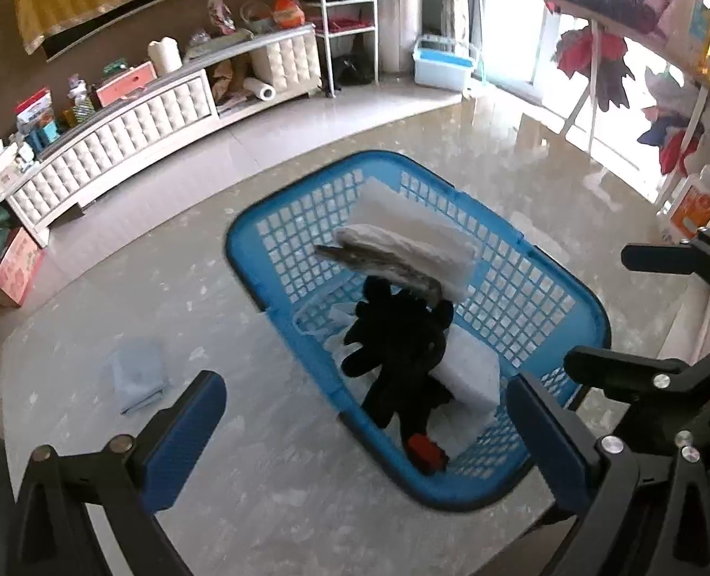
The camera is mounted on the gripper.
Nearer to camera: the point at <149, 157>, or the point at <126, 109>? point at <126, 109>
The point at <357, 470> from the point at <323, 530>, distance (millimetres)? Just the number. 63
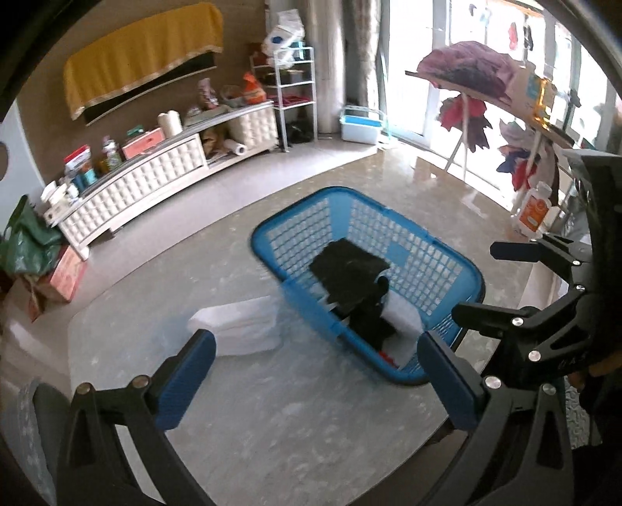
Nearer to camera: the point at <184, 294>, or the point at <292, 129>? point at <184, 294>
The point at <286, 430> from the point at <386, 198>, distance (millimetres)? Just the number. 509
